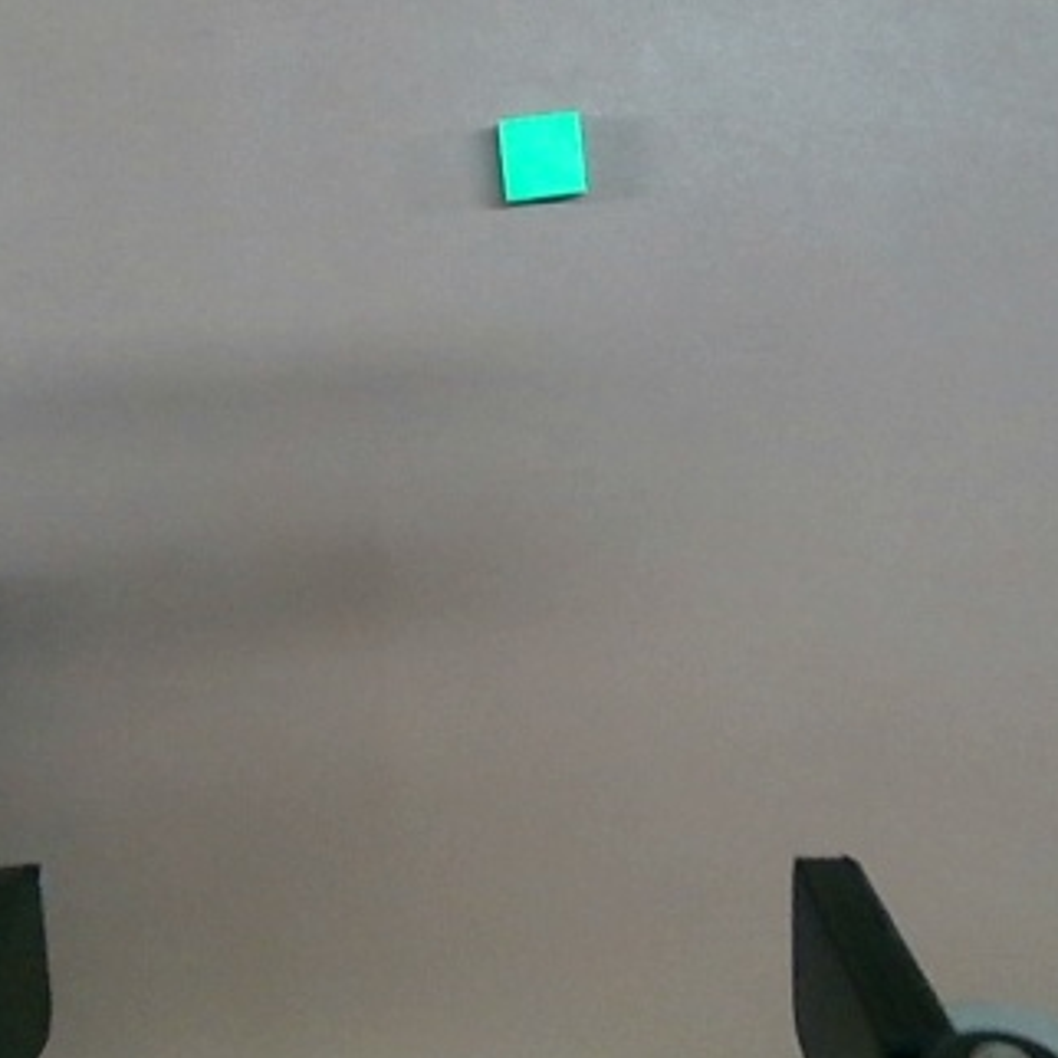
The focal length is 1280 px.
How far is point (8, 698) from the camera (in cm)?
63.1
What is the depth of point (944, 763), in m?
0.622
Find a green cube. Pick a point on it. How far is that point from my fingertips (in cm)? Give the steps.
Where the fingertips would meet: pixel (420, 882), depth ≈ 16.4 cm
Green cube: pixel (543, 156), depth ≈ 54.4 cm
Ahead = object depth − fingertip depth = 54.4 − 16.4 = 38.0 cm
Right of the fingertips ≈ 2.8 cm
Down from the fingertips ≈ -17.2 cm
Total distance = √(ahead² + right² + down²) = √(38.0² + 2.8² + (-17.2)²) = 41.8 cm
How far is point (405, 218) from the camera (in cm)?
58.2
